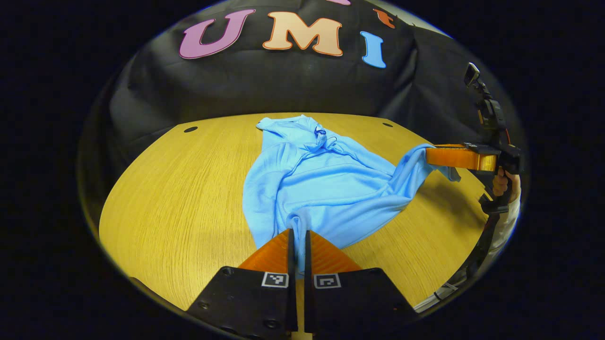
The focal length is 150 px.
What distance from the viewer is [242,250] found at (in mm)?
124

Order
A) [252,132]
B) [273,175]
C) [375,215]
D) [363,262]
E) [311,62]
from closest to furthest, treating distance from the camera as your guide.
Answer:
[363,262] < [375,215] < [273,175] < [252,132] < [311,62]

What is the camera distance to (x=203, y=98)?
0.438 metres

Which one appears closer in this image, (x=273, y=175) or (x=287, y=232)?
(x=287, y=232)

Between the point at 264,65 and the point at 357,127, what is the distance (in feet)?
1.452

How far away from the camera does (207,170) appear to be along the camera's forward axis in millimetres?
227

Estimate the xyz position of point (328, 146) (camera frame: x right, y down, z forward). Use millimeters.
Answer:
(52, -59, 287)

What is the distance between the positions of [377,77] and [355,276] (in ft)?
2.754

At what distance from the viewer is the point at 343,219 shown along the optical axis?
0.158 meters

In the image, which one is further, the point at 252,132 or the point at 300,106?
the point at 300,106

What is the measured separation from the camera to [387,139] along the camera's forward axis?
0.415 meters

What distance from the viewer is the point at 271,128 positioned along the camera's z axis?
35.7cm

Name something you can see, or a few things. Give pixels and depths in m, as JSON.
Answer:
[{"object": "wooden table", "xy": [189, 198], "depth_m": 0.170}, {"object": "light blue shirt", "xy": [321, 184], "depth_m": 0.218}]

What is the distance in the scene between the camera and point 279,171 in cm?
22.6

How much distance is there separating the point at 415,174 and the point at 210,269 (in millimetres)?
293

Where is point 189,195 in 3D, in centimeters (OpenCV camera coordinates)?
(-16.5, 3.6, 17.5)

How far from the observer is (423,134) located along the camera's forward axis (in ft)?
1.988

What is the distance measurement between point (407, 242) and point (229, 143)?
1.286ft
